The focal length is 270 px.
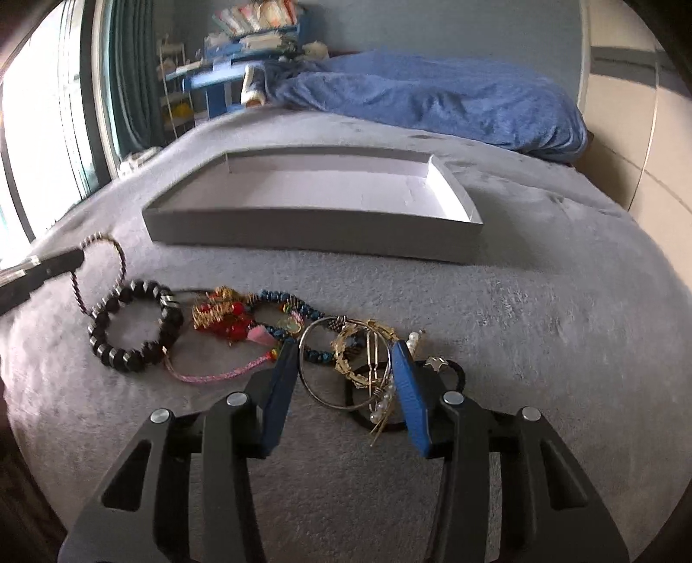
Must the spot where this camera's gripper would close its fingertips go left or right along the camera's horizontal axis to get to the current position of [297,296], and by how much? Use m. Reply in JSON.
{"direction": "left", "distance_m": 0.030}

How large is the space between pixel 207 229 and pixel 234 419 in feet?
0.56

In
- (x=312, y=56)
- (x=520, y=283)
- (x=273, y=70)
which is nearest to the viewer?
(x=520, y=283)

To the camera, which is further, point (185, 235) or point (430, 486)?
point (185, 235)

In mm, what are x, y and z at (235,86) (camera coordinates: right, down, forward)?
(-834, -1539, 1528)

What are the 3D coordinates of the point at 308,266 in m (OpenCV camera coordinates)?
(-0.025, -0.012, 0.190)

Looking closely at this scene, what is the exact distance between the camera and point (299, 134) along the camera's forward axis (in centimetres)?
54.0

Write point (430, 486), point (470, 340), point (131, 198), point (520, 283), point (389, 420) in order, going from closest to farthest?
point (430, 486), point (389, 420), point (470, 340), point (520, 283), point (131, 198)

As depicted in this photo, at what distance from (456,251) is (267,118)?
84.7 centimetres

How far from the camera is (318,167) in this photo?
333 millimetres

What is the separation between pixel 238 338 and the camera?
0.14m

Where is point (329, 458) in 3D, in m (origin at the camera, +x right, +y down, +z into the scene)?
(-0.006, 0.073, 0.095)

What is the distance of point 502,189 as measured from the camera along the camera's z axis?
1.138 feet

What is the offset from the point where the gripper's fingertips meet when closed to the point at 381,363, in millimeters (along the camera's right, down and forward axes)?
(19, 3, 0)

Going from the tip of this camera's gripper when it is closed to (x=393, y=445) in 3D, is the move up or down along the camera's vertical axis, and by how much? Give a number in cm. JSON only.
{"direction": "down", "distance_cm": 3.4}

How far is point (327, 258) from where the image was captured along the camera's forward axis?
0.646ft

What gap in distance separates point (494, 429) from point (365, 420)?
6.3 centimetres

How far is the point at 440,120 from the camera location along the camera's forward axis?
30.18 inches

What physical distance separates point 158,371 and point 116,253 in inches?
7.14

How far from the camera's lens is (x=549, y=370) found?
0.12 meters

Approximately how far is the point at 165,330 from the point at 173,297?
0.118 feet

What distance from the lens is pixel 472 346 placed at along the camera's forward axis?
0.458ft

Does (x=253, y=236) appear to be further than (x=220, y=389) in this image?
Yes

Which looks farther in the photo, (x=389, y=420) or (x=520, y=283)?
(x=520, y=283)

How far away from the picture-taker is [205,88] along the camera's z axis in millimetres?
1300

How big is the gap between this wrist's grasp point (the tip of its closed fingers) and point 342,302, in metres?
0.04

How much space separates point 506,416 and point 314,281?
0.14m
